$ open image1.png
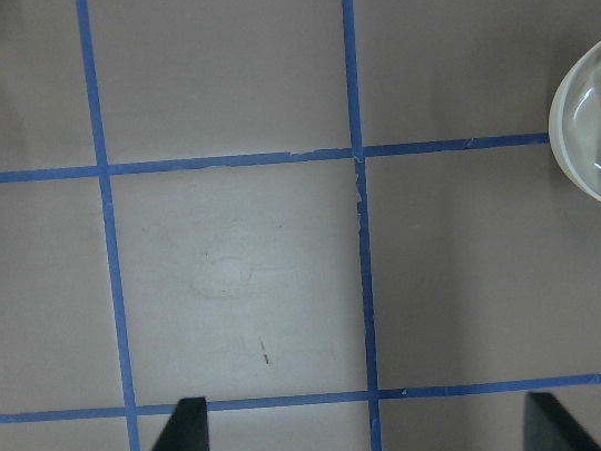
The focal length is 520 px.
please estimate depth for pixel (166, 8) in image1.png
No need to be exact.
18 inches
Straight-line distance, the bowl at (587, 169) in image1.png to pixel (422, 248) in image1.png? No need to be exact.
7 inches
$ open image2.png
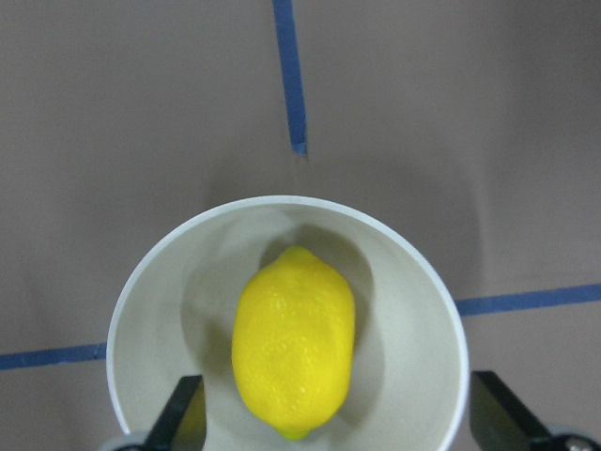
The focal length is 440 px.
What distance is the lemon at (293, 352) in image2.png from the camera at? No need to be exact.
8 inches
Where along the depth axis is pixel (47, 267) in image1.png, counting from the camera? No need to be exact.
20 inches
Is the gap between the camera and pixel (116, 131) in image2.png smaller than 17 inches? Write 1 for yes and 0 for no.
1
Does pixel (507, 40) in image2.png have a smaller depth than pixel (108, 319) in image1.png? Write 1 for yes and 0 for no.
1
